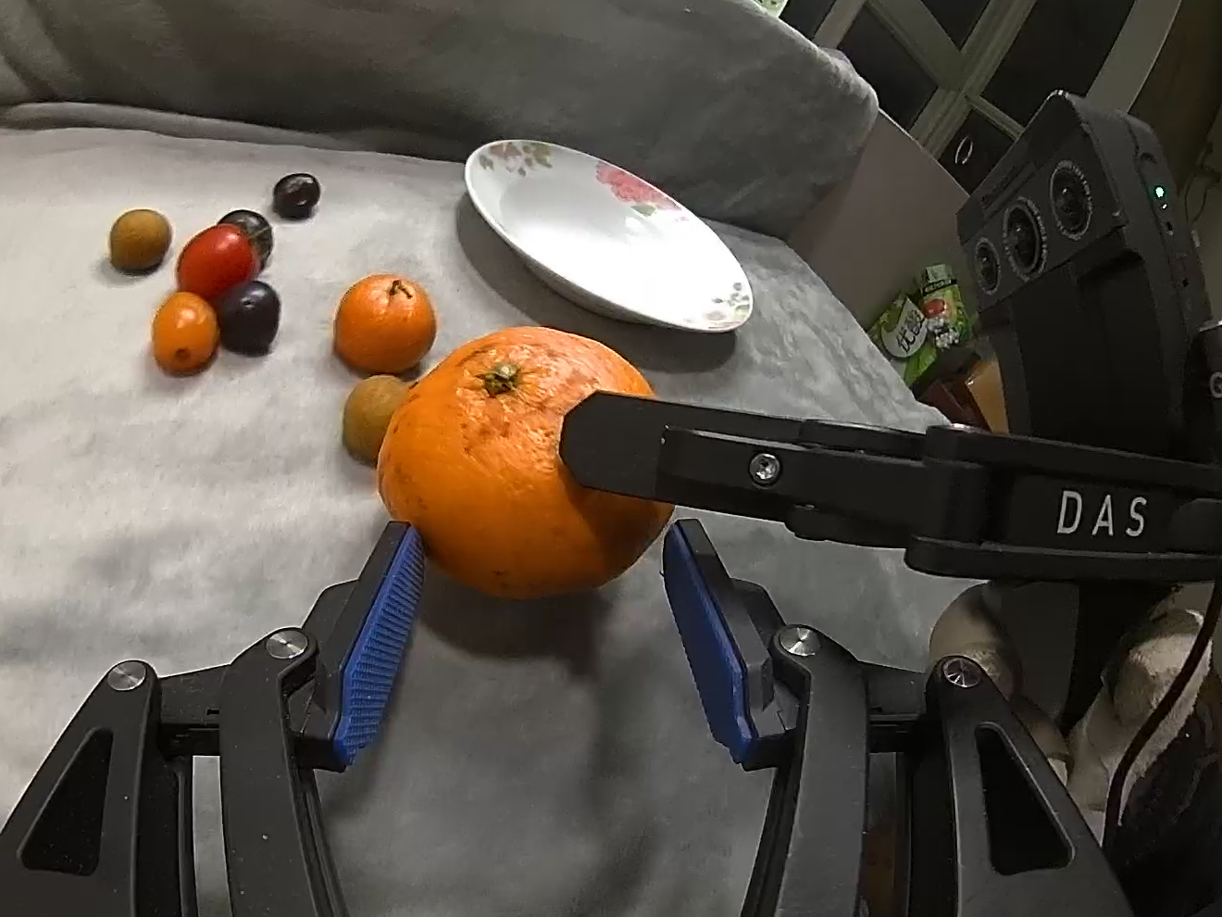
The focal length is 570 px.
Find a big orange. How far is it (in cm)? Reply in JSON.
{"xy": [470, 466], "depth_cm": 11.6}
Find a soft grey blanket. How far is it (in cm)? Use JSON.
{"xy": [203, 529], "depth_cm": 13.5}
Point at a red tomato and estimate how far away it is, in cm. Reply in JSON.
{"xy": [218, 257], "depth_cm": 17.9}
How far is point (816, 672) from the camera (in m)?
0.068
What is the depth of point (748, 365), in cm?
32.3
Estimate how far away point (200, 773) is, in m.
0.090
